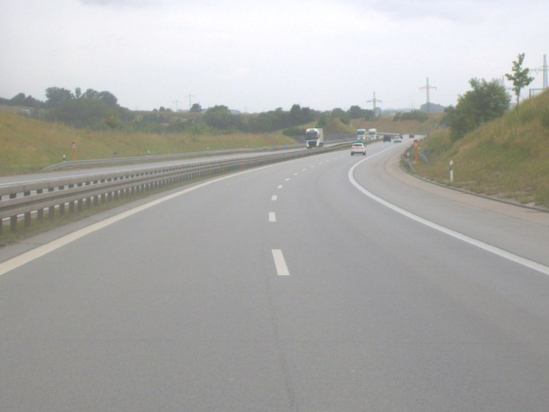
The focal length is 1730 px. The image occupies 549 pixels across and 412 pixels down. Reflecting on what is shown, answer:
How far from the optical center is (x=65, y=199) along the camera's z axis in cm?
3646

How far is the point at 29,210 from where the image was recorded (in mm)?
31273

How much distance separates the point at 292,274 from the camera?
21886 millimetres

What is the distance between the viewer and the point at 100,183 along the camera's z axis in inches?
1723
